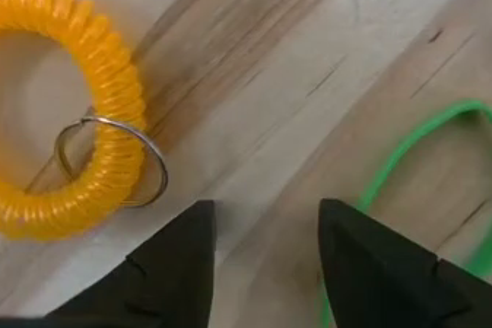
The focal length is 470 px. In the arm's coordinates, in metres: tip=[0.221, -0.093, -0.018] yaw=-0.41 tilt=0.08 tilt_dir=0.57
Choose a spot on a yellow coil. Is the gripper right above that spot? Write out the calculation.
Yellow coil: at (0, 5)
Going straight down, the gripper lands at: (270, 215)
Gap right in the image: about -0.053 m
Gap up in the image: about 0.048 m
Image right, in the arm's axes = (cos(yaw), sin(yaw)) = (cos(-0.41), sin(-0.41)) = (0.917, -0.399)
Image up, in the arm's axes = (-sin(yaw), cos(yaw)) = (0.399, 0.917)
Move = gap right * image right + gap up * image up = -0.053 * (0.917, -0.399) + 0.048 * (0.399, 0.917) = (-0.029, 0.065) m
Goal = tip + move = (0.221, -0.093) + (-0.029, 0.065) = (0.192, -0.028) m
Length of the move = sqrt((-0.029)^2 + 0.065^2) = 0.071 m
Lined up (within 0.02 m)? 0.071 >= 0.02, so no
